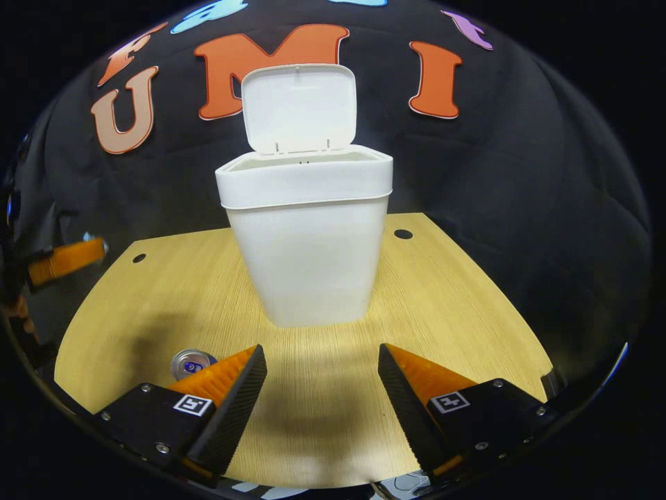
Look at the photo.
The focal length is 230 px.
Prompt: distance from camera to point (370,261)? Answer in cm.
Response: Roughly 27.9 centimeters.

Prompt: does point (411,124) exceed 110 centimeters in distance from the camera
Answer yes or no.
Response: No.

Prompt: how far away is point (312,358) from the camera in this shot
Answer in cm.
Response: Roughly 28.1 centimeters.

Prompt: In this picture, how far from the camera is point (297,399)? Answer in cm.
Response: Roughly 22.2 centimeters.

